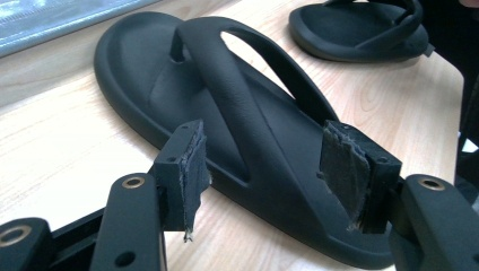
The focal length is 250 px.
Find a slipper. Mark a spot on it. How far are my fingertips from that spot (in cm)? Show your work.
Where the fingertips would meet: at (260, 151), depth ≈ 11.4 cm
Slipper: at (173, 78), depth ≈ 19.5 cm
Ahead = object depth - fingertip depth = 19.5 - 11.4 = 8.1 cm
Right of the fingertips ≈ -6.2 cm
Down from the fingertips ≈ -5.3 cm
Total distance = √(ahead² + right² + down²) = √(8.1² + (-6.2)² + (-5.3)²) = 11.5 cm
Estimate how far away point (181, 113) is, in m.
0.182
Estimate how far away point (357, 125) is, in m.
0.266
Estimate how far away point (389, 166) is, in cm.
7.2
